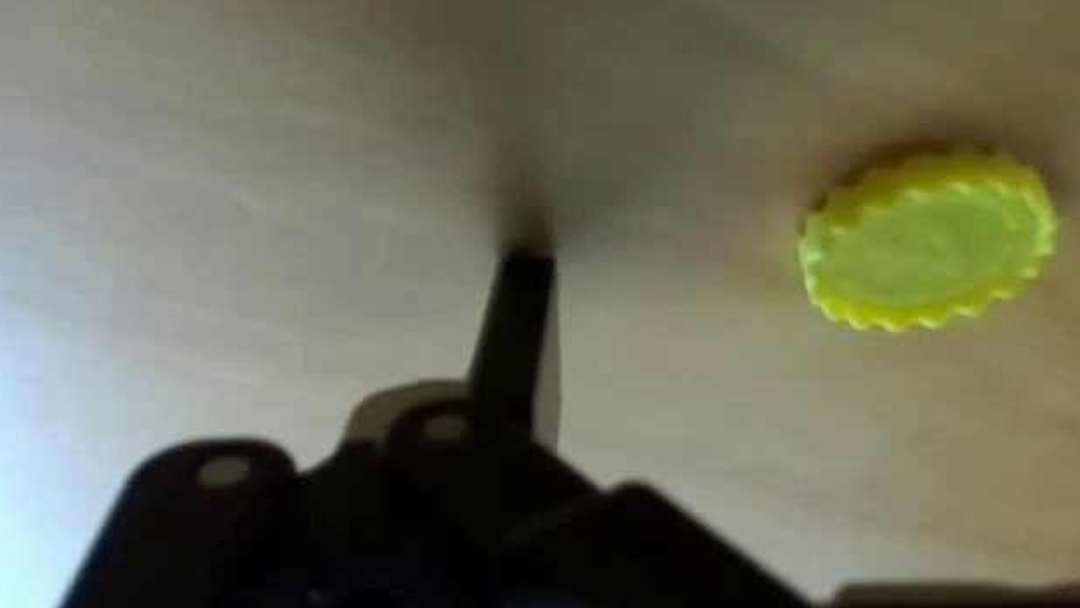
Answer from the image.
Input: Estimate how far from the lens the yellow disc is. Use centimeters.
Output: It's about 15.0 centimetres away.
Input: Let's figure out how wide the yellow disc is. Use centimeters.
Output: I'd say 3.1 centimetres.
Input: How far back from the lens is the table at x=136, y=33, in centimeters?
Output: Estimated at 11.8 centimetres.
